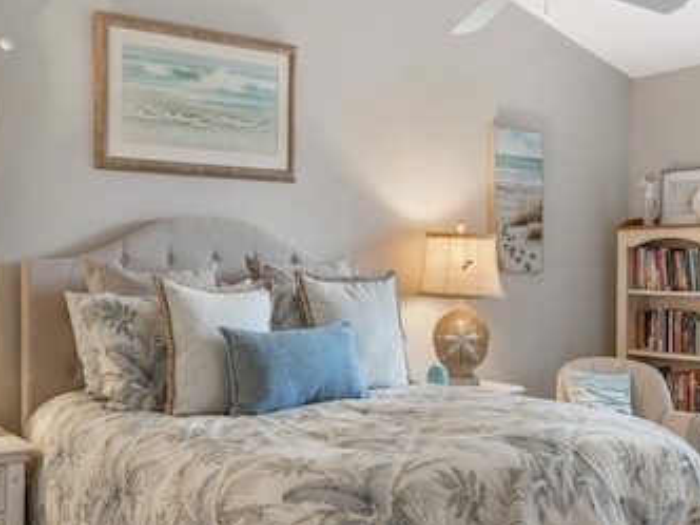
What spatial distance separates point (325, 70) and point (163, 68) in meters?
0.80

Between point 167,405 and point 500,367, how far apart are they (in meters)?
2.34

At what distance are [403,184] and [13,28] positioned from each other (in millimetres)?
1893

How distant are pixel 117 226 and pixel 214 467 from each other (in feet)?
5.90

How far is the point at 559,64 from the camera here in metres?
5.05

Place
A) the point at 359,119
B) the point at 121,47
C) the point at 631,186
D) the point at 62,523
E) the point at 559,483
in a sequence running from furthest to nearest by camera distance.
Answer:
1. the point at 631,186
2. the point at 359,119
3. the point at 121,47
4. the point at 62,523
5. the point at 559,483

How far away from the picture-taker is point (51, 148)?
354cm

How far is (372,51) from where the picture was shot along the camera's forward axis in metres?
4.37

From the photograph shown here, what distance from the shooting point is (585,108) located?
202 inches

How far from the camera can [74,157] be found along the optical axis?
359 centimetres

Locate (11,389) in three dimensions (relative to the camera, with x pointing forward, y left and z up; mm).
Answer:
(3410, 1262, -476)

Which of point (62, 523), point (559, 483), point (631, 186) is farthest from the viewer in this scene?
point (631, 186)

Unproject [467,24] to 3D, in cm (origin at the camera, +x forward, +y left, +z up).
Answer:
(309, -41, 83)

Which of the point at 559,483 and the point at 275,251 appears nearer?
the point at 559,483

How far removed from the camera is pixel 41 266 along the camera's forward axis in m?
3.38

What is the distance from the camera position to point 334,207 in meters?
4.22

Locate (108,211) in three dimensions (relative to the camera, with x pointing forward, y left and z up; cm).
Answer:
(366, 97, 20)

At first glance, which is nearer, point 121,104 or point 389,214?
point 121,104

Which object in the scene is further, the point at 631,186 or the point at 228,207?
the point at 631,186

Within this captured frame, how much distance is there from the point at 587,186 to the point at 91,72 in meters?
2.87

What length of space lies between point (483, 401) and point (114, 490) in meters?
1.18

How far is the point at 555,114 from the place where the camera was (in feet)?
16.5

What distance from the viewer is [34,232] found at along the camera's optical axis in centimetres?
349
